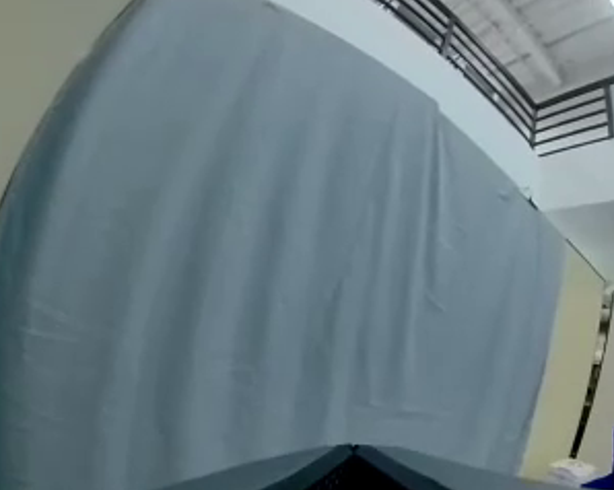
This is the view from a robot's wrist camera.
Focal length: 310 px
How far is the surface at (x=176, y=36) from where the picture was taken in inches? Tell me briefly. 25.9 in or so.
I'd like the distance from the camera to the surface at (x=425, y=103). I need it in inches. Tell me briefly. It's roughly 35.5 in from the lens.
Seen from the camera, which is farther off, the surface at (x=460, y=231) or the surface at (x=530, y=351)? Tell me briefly. It's the surface at (x=530, y=351).
In terms of distance from the camera, by what margin does the surface at (x=588, y=340) exceed the surface at (x=555, y=365) in inches? Tell me briefly. Roughly 7.2 in.
How far do you reckon the surface at (x=530, y=351) is from the surface at (x=555, y=365) in inches? Tell me briefly. Estimated: 13.2 in.
What's the depth to the surface at (x=196, y=369) in inches? Tell me briefly. About 23.4 in from the camera.
Taking depth into account, what's the distance between the surface at (x=196, y=369) and the surface at (x=176, y=36) in inches? Tell me briefly. Around 29.2 in.
